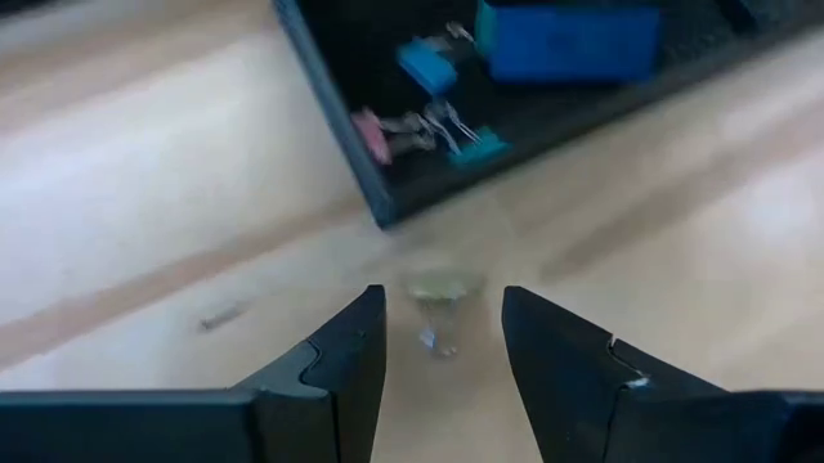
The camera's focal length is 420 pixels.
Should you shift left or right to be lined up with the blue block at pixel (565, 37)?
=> Right, no doubt.
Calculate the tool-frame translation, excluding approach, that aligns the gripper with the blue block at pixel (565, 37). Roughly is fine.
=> Go 4 centimeters right and 7 centimeters up.
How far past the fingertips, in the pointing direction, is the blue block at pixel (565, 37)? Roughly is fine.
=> 4 centimeters in the pointing direction.
